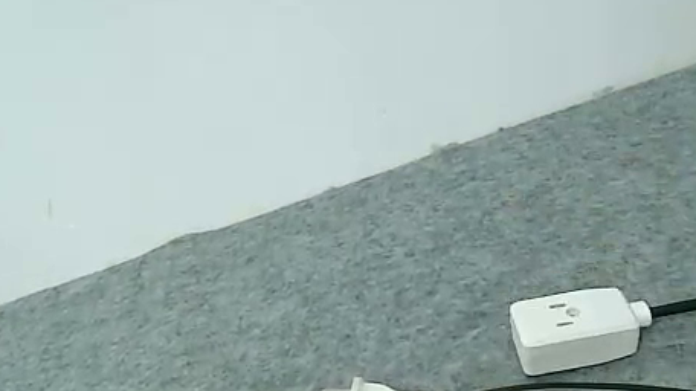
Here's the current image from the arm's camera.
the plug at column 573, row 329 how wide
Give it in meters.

approximately 0.03m

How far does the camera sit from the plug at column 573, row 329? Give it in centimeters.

approximately 28cm

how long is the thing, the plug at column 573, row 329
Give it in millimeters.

approximately 58mm

